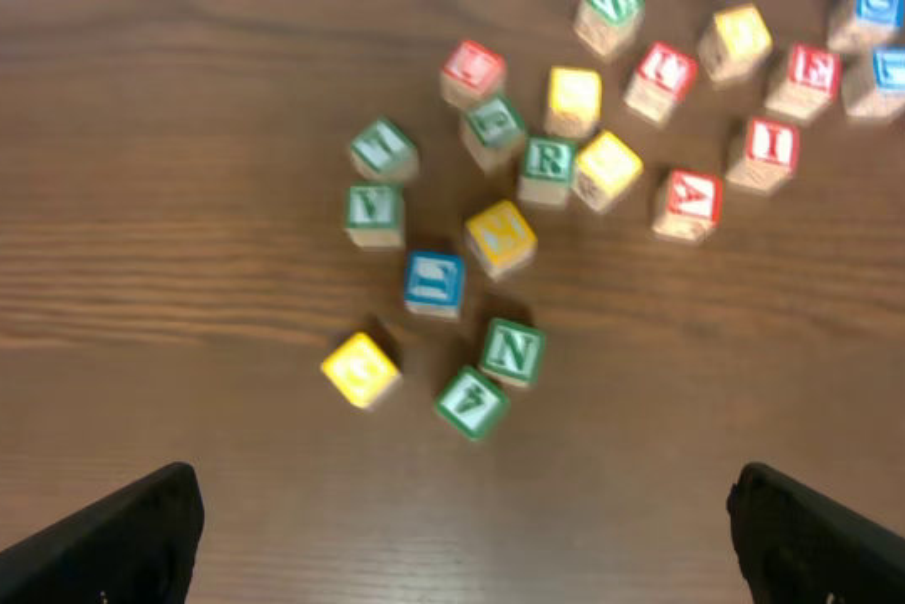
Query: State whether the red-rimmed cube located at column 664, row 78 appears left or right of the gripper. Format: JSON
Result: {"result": "right"}
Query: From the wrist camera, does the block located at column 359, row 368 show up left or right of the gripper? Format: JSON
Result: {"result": "left"}
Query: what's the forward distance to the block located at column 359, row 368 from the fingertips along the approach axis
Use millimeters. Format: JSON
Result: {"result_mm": 182}
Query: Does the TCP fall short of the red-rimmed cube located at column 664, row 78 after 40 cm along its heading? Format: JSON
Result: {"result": false}
